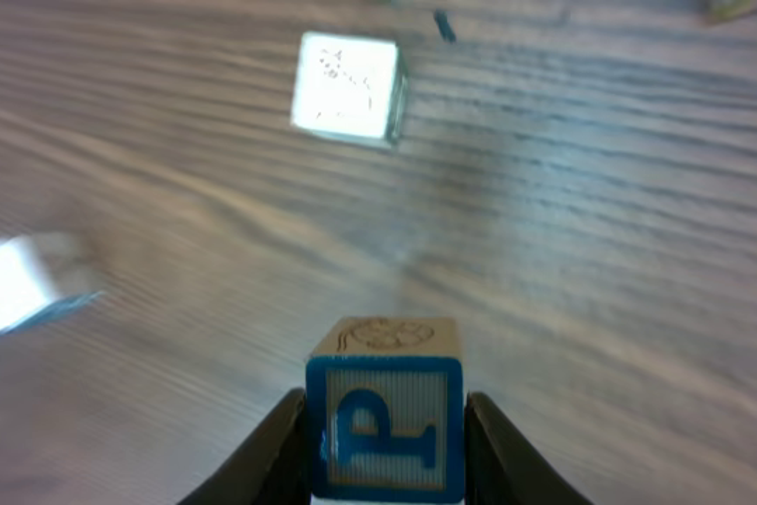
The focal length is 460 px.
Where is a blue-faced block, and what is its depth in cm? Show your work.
Position in the image: (383, 365)
Edge pixels: (309, 409), (461, 409)
Span in pixels = 461 - 309 = 152 px
Physical span: about 2.9 cm
Depth = focal length * physical span / span in pixels = 460 * 2.9 / 152 = 8.8 cm
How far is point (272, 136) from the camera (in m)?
0.183
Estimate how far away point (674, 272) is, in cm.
16.3
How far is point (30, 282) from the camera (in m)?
0.175
